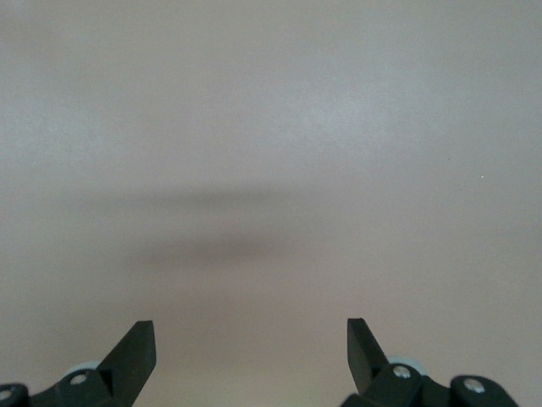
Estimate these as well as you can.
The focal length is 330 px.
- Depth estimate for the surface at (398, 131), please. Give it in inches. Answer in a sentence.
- The distance from the camera to the surface at (398, 131) is 21.7 inches.
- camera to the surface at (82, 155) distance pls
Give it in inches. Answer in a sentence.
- The depth of the surface at (82, 155) is 23.0 inches.
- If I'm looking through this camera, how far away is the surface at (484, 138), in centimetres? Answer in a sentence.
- The surface at (484, 138) sits 54.7 centimetres from the camera.
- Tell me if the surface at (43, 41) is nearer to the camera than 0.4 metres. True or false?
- False.
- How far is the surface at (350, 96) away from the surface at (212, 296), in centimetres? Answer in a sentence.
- distance from the surface at (350, 96) to the surface at (212, 296) is roughly 43.4 centimetres
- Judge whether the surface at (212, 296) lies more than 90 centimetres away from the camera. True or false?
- False.
